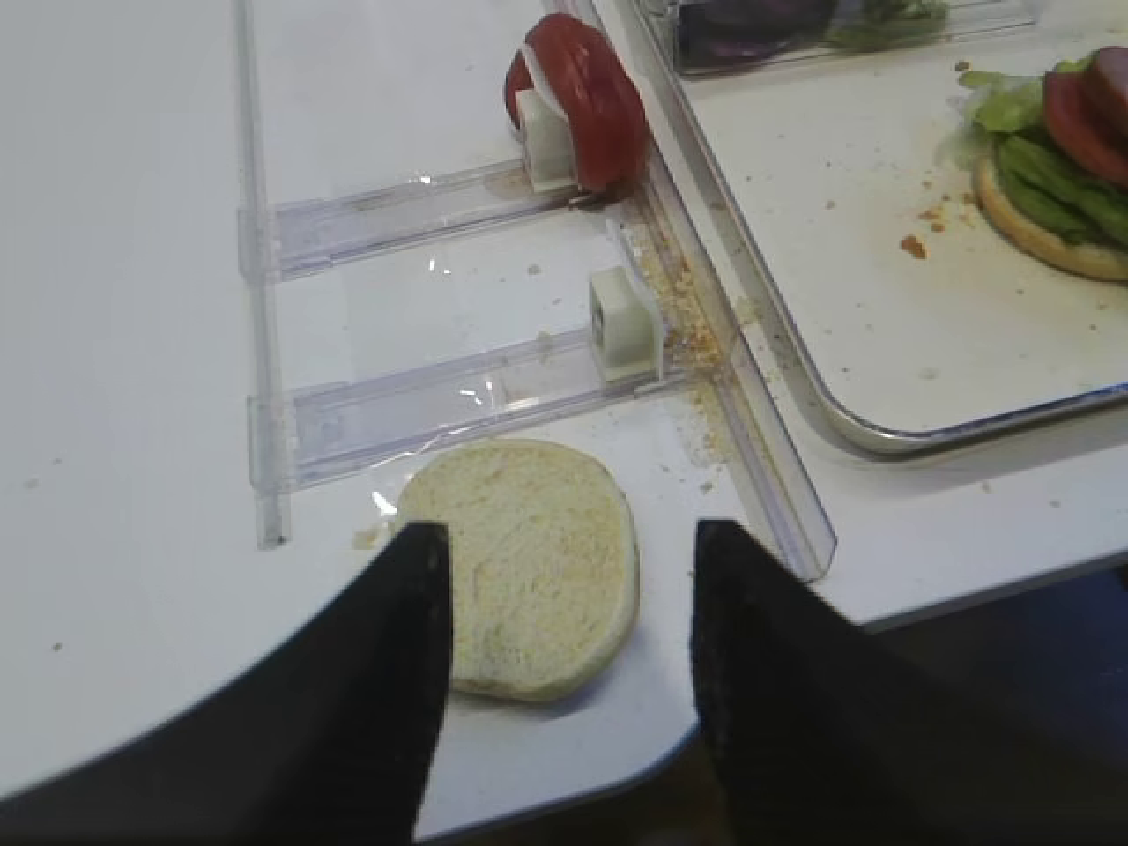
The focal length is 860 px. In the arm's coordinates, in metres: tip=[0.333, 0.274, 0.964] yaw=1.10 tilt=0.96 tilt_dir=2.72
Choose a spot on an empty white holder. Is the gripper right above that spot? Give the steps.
Empty white holder: pixel (623, 321)
Where the gripper would land: (602, 776)
Offset right in the image ≈ 0.012 m
Offset up in the image ≈ 0.136 m
Image right, in the arm's axes = (cos(yaw), sin(yaw)) = (cos(1.10), sin(1.10)) = (0.454, 0.891)
Image up, in the arm's axes = (-sin(yaw), cos(yaw)) = (-0.891, 0.454)
Move = offset right · image right + offset up · image up = 0.012 · (0.454, 0.891) + 0.136 · (-0.891, 0.454) = (-0.116, 0.072) m
Goal = tip + move = (0.333, 0.274) + (-0.116, 0.072) = (0.217, 0.346) m
Distance to move = √((-0.116)² + 0.072²) = 0.137 m
Lined up (within 0.02 m)? 0.137 ≥ 0.02, so no
